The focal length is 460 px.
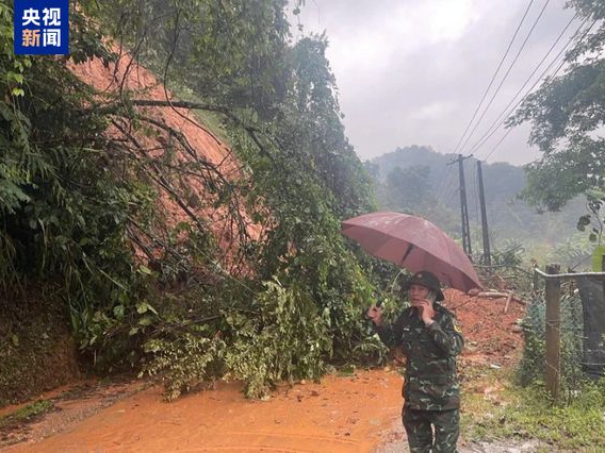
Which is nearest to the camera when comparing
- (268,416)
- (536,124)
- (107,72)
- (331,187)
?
(268,416)

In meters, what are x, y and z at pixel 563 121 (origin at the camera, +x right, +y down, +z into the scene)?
(10.31, -4.14, 18.16)

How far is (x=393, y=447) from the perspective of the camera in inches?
150

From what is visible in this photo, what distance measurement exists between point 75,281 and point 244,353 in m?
2.18

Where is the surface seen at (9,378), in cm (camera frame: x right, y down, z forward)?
(-313, 162, 489)

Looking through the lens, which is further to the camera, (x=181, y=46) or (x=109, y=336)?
(x=181, y=46)

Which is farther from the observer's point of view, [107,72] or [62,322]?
[107,72]

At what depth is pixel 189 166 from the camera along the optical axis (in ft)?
22.0

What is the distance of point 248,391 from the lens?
16.2 feet

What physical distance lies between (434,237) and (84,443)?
3.43 meters

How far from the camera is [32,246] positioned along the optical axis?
202 inches

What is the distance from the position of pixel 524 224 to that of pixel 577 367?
204 ft

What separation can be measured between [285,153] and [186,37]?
297cm

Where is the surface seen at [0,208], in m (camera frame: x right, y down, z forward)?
(-2.86, -0.17, 4.33)

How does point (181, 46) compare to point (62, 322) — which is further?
point (181, 46)

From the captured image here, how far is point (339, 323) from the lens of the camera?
636 cm

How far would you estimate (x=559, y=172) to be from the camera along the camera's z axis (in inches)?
682

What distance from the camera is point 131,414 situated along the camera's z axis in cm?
458

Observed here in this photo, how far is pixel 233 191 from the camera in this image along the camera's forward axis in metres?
6.62

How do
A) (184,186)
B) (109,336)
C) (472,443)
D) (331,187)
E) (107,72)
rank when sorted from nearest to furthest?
(472,443) → (109,336) → (184,186) → (331,187) → (107,72)

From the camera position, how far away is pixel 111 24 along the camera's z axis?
5345 millimetres

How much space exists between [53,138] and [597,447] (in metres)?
6.02

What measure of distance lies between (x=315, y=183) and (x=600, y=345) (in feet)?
13.1
